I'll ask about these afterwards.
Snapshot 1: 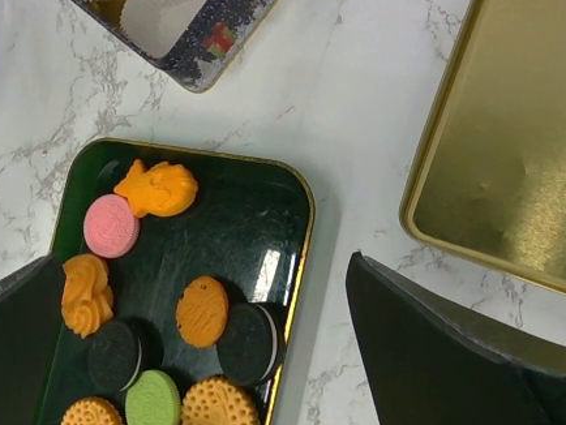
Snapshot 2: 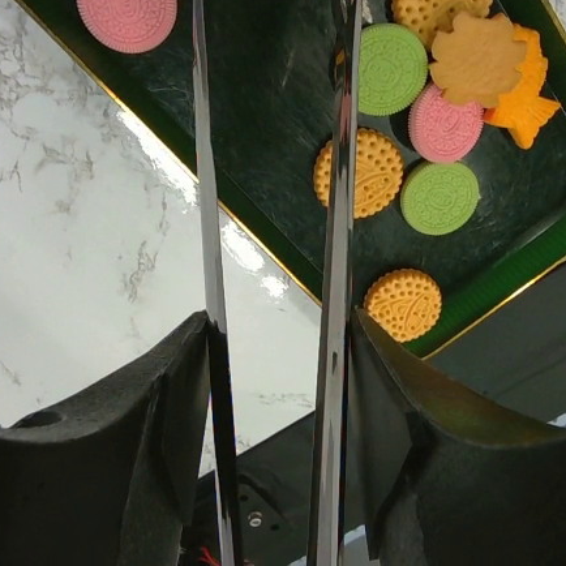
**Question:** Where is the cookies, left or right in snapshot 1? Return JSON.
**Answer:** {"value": "left"}

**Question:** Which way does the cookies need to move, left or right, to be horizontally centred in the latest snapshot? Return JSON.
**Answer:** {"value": "left"}

